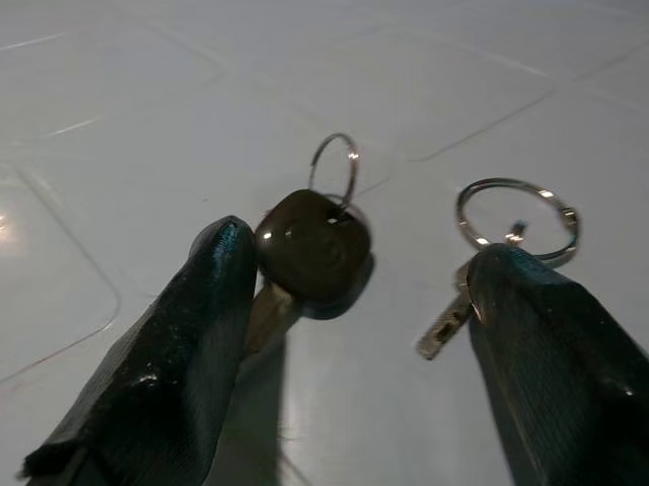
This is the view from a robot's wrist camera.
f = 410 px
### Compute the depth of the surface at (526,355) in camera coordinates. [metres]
It's about 0.075 metres away.

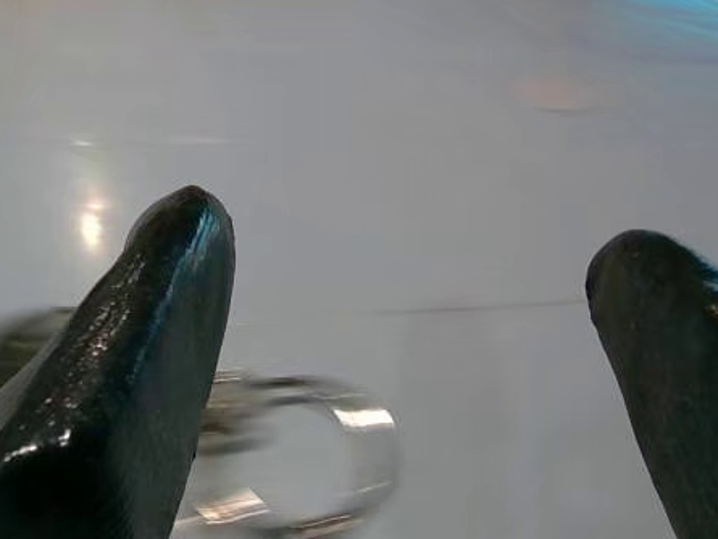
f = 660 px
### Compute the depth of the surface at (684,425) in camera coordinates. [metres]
It's about 0.078 metres away.

